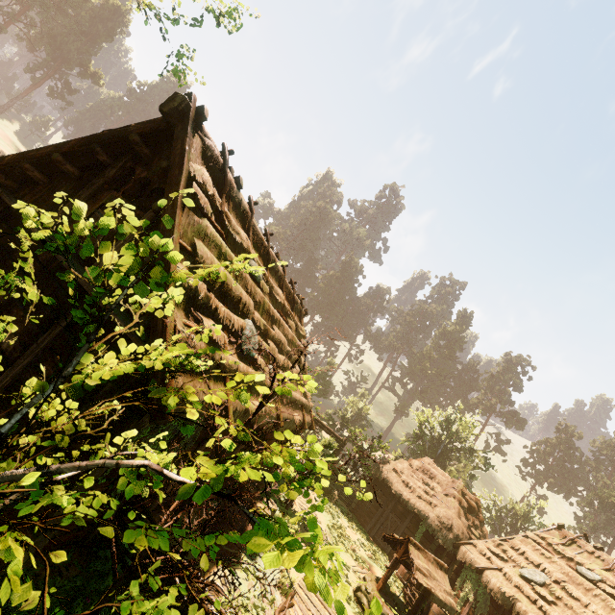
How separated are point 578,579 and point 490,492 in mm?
71448

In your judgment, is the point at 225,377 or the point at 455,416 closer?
the point at 225,377

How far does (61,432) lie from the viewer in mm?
4332

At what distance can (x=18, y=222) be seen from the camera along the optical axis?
6.79 metres

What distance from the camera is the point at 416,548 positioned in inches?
452

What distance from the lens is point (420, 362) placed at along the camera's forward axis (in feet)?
210

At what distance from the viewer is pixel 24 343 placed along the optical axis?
5.42m

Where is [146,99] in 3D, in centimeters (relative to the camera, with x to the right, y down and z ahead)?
(-4102, -5303, 7838)

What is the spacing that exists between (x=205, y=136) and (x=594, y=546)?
81.8ft

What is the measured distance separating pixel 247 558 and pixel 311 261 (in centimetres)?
6064

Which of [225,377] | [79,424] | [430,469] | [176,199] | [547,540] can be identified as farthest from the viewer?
[430,469]

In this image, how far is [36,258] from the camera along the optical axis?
626cm

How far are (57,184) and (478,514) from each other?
28.1m

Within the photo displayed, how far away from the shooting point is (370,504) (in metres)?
21.4

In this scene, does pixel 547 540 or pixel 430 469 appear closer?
pixel 547 540

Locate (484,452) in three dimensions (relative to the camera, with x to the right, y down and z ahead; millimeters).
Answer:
(17702, 14440, 30703)

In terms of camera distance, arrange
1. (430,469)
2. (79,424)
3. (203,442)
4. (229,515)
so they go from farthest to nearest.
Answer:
1. (430,469)
2. (229,515)
3. (203,442)
4. (79,424)

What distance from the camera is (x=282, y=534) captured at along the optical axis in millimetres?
1884

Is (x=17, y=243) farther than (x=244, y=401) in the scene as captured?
Yes

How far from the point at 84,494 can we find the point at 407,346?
65.1m

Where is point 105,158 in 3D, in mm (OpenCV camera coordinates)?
(-4715, -3483, 7168)

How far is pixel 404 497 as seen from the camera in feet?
65.0

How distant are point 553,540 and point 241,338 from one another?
21.0 m
